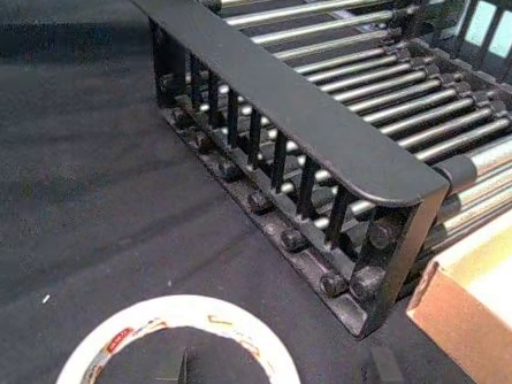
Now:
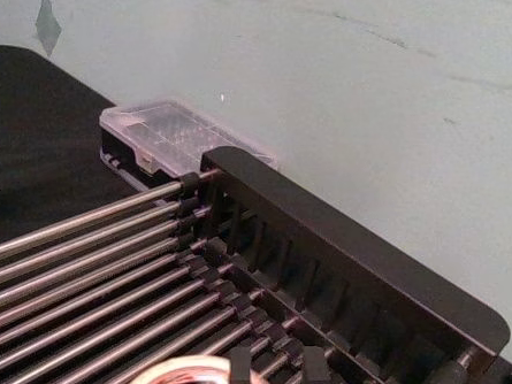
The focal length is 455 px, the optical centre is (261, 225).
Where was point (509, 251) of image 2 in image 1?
out of view
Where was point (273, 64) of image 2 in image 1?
out of view
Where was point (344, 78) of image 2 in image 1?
out of view
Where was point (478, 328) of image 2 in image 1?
out of view
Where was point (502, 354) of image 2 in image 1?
out of view
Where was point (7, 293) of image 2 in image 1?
[279, 36]
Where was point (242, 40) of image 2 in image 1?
out of view
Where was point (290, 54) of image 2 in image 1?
out of view
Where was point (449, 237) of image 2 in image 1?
out of view
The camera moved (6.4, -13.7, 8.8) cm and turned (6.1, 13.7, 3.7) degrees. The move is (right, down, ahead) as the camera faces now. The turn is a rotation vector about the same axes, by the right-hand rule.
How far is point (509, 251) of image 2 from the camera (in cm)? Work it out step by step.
Match in image 1: out of view, so can't triangulate
Depth ≈ 29.7 cm
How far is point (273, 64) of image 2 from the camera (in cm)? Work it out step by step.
Match in image 1: out of view, so can't triangulate
Depth ≈ 37.9 cm
